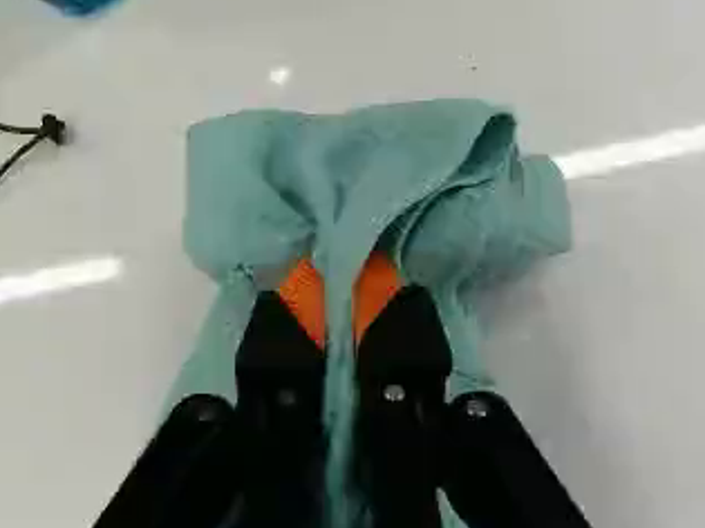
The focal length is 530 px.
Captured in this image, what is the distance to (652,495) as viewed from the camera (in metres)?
0.23

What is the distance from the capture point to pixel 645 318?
24.9cm

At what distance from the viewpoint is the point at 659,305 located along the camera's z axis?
250 millimetres

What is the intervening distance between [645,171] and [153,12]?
0.32 metres

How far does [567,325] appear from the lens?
251 millimetres

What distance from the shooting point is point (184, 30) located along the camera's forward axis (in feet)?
1.09

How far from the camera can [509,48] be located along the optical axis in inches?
11.93

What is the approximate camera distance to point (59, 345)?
27.2 centimetres

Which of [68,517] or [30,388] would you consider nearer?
[68,517]

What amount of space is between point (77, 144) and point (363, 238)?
233 mm

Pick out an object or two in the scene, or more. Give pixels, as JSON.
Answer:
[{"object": "green towel", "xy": [502, 222]}]

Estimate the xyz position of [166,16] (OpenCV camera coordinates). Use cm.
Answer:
(-12.6, -16.8, 33.7)

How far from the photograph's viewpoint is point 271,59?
31.8 centimetres

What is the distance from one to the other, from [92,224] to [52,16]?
0.18 m

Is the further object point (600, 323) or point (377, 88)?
point (377, 88)

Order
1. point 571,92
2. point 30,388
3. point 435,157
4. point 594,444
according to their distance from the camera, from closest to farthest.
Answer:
point 435,157, point 594,444, point 30,388, point 571,92

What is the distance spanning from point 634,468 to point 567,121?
0.17 metres

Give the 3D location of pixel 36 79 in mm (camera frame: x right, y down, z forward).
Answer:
(-209, -122, 331)
